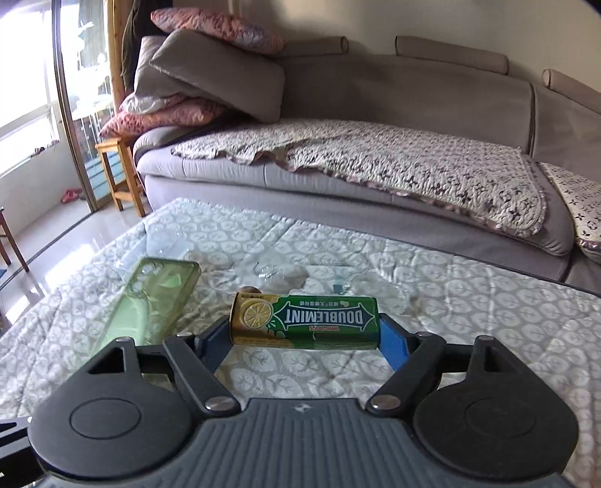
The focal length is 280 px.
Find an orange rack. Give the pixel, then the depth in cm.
I don't see an orange rack.
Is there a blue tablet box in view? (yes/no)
No
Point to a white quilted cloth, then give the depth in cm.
[470, 300], 19.1 cm
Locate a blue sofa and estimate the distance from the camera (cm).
This image doesn't seem to have a blue sofa in it.
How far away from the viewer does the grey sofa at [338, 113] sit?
101.6 cm
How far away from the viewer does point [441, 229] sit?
51.7 cm
